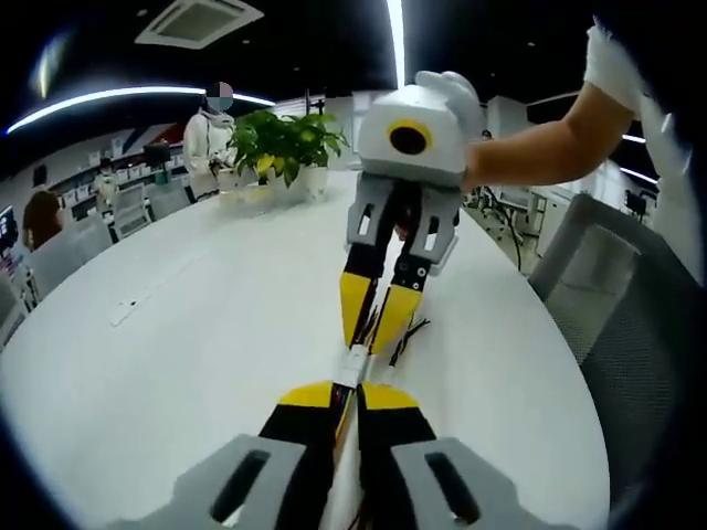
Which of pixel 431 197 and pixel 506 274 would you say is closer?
pixel 431 197

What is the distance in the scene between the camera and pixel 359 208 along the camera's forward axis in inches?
6.53

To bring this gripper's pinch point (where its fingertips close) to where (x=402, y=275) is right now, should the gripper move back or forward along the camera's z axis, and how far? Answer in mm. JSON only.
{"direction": "forward", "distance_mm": 21}

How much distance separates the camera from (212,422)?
0.411 feet

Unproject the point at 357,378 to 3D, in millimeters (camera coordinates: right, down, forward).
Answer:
(4, 60, 127)

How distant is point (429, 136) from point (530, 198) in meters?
3.364

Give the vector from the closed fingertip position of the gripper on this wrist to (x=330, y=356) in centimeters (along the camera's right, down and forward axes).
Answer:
(-1.5, 2.0, 6.8)

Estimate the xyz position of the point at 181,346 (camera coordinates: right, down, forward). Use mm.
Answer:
(-176, 75, 188)

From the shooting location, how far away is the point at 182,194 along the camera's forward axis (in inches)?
86.38

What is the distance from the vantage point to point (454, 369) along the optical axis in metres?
0.173

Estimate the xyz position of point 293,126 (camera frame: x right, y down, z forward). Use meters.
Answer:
(-0.166, -0.427, 0.562)

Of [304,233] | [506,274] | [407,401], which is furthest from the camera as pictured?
[304,233]

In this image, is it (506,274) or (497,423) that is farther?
(506,274)

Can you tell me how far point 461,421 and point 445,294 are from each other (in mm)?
167

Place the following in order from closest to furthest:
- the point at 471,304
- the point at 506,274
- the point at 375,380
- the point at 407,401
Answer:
the point at 407,401
the point at 375,380
the point at 471,304
the point at 506,274

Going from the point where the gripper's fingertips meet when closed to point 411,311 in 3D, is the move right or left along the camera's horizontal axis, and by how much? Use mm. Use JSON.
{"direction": "right", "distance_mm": 40}

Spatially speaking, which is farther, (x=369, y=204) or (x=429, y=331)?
(x=429, y=331)

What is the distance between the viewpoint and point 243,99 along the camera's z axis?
12.666 ft

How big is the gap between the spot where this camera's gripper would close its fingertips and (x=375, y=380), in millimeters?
60

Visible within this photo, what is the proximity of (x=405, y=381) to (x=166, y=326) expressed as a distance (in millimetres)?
270

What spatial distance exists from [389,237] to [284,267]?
200 mm

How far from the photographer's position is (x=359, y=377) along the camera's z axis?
0.129 metres

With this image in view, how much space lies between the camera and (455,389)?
156mm

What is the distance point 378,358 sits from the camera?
0.625 ft

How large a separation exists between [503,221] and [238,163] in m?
3.835

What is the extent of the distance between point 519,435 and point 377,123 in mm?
238

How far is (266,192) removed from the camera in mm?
626
